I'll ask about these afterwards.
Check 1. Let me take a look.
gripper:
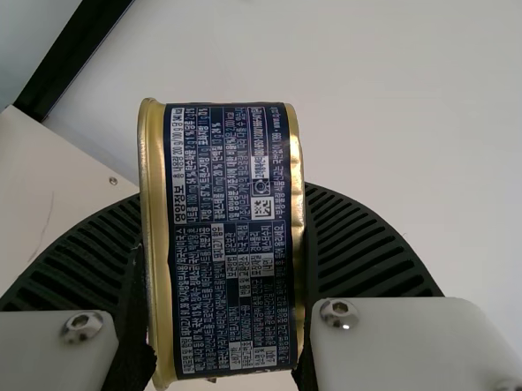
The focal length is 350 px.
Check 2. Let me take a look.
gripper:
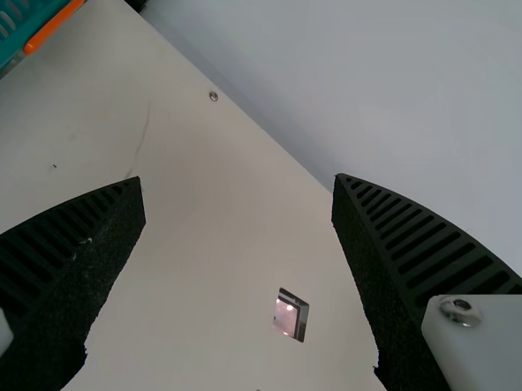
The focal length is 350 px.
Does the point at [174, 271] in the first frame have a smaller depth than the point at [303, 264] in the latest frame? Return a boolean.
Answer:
True
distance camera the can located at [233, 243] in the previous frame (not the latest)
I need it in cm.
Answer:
10.2
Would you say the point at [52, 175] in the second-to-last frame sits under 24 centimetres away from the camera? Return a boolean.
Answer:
False
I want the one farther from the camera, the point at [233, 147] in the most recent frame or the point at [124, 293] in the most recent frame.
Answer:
point at [233, 147] in the most recent frame
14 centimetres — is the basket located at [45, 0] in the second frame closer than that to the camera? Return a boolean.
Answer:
False
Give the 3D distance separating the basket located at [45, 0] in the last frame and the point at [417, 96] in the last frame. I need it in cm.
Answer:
43.6
